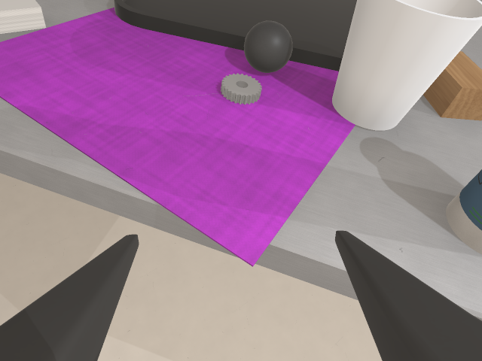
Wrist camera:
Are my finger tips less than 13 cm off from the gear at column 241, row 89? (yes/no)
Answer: no
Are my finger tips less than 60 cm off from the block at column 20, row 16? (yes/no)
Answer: yes
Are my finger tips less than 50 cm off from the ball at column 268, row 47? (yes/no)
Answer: yes
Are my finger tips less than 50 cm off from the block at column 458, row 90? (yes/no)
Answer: yes
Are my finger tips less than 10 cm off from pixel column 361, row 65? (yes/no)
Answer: no
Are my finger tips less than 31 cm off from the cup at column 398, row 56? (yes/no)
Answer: yes
